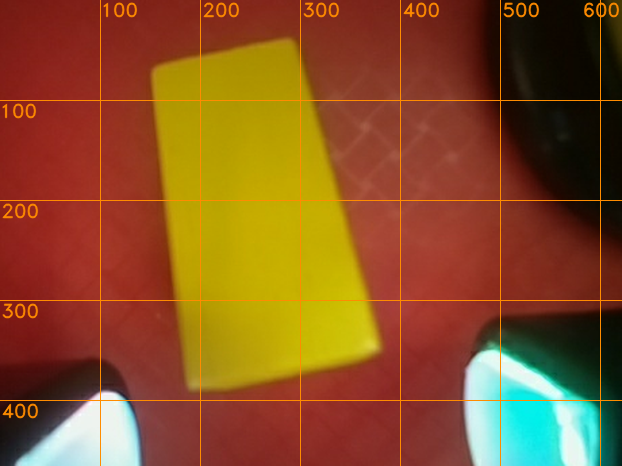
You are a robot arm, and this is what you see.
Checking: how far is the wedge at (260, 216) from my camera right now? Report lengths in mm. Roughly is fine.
75mm
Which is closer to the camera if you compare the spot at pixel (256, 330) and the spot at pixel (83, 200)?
the spot at pixel (256, 330)
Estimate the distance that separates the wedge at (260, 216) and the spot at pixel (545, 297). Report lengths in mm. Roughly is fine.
64mm
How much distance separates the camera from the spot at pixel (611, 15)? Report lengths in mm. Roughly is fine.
65mm
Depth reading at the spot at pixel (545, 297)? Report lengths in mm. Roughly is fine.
95mm
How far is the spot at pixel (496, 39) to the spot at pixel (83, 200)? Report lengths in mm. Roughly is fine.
94mm
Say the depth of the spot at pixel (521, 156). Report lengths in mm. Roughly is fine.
94mm
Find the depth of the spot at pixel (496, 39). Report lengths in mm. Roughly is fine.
91mm
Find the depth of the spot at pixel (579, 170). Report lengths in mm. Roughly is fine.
82mm
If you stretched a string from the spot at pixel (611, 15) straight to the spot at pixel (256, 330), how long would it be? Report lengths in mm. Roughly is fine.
73mm
